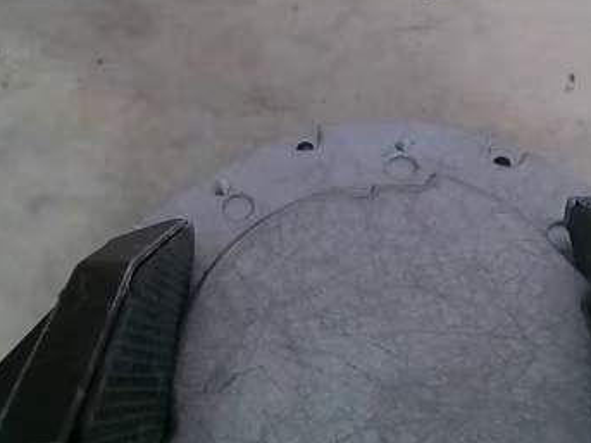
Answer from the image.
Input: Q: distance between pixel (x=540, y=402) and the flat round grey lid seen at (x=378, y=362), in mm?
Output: 20
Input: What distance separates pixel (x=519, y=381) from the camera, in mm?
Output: 85
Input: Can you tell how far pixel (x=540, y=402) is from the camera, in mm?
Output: 84
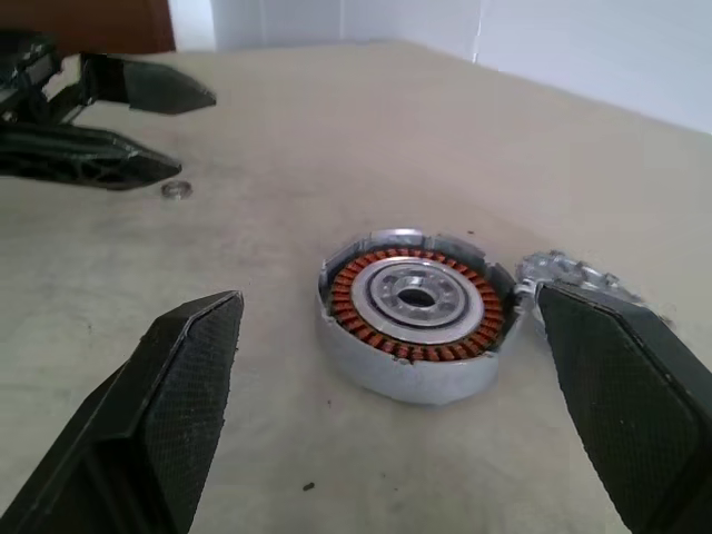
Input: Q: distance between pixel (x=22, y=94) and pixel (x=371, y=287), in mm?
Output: 182
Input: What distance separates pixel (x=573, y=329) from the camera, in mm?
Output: 86
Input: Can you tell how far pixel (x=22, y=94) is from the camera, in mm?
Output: 199
